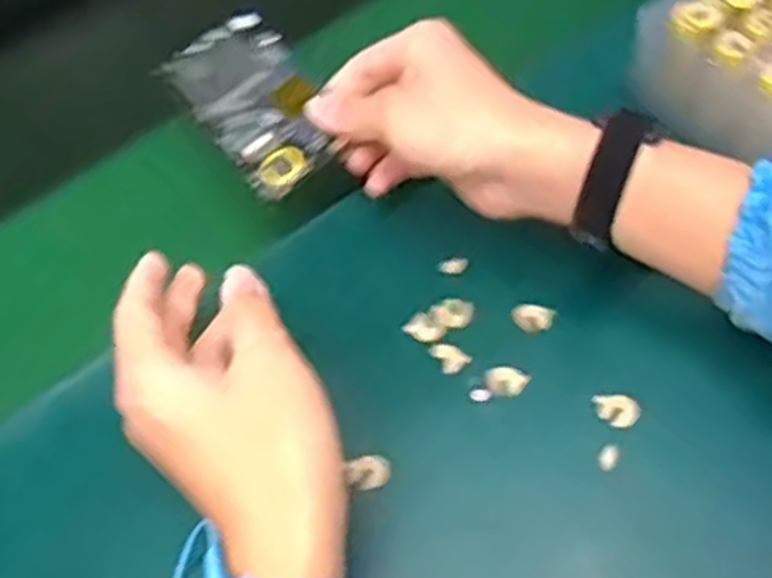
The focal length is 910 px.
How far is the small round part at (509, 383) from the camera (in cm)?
48.0
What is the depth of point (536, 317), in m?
0.493
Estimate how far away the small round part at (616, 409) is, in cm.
46.9
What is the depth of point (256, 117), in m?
0.519
